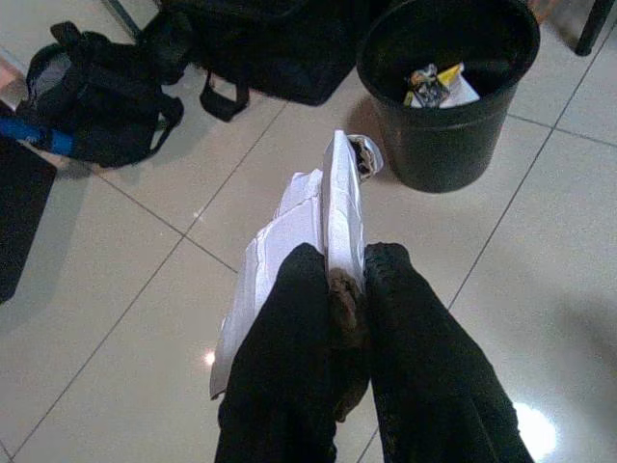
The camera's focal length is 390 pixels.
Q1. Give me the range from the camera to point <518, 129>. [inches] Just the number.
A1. 31

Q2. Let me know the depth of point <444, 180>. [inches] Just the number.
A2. 28

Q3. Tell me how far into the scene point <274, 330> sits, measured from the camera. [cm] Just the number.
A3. 7

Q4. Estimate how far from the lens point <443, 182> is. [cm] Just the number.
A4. 73

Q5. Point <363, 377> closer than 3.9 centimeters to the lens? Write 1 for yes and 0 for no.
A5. 0

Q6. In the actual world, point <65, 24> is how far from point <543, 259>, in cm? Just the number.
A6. 105

